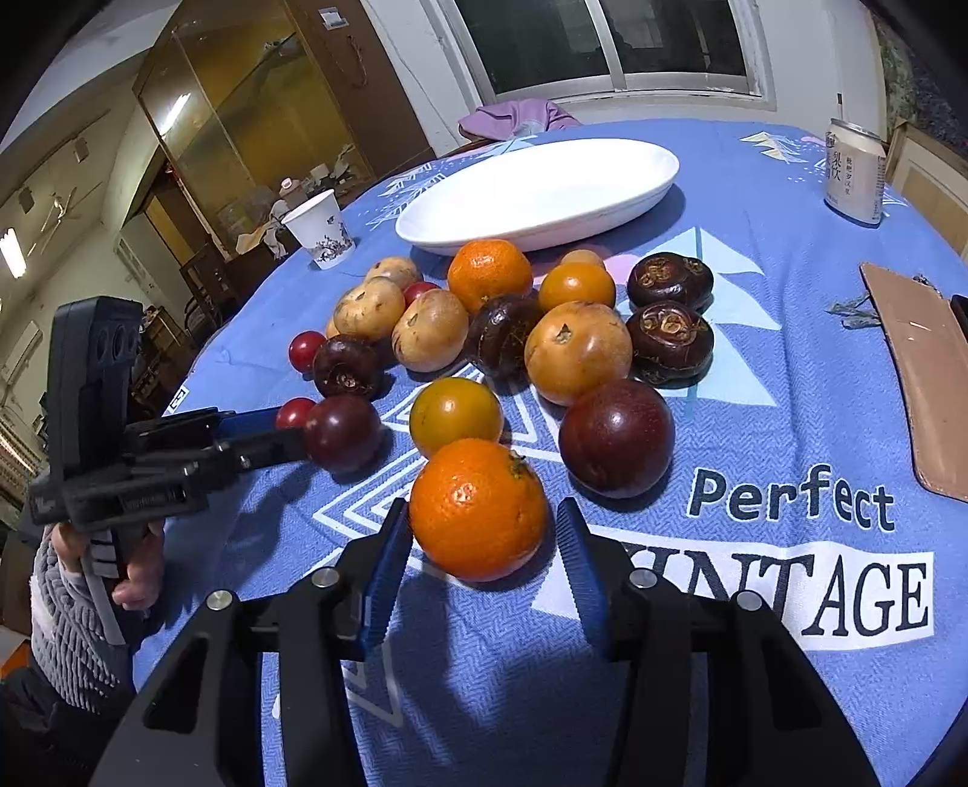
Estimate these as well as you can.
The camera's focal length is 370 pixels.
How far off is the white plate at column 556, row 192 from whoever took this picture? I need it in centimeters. Maybe 30.4 cm.
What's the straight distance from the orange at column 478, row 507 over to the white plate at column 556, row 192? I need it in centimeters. About 31.8 cm, straight-line.
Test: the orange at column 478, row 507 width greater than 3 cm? Yep
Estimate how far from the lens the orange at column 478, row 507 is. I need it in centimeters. Roughly 9.9 cm from the viewpoint.
